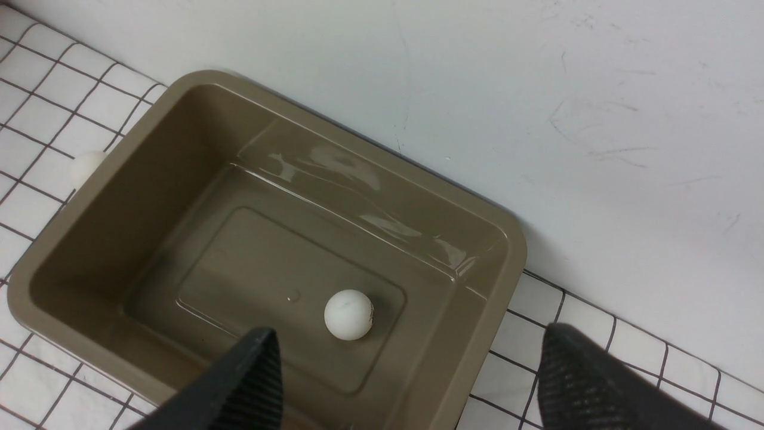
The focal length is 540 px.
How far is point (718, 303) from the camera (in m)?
0.386
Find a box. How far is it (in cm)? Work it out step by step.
Pixel: (119, 197)
Endpoints: (84, 184), (477, 376)
Size in pixels = √((477 - 84)² + (376 - 184)²) = 437 px
Real size ≈ 30.6 cm
Depth = focal length · real size / size in pixels = 540 · 30.6 / 437 = 37.8 cm
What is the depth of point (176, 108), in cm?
42.0
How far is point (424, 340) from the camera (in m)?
0.462
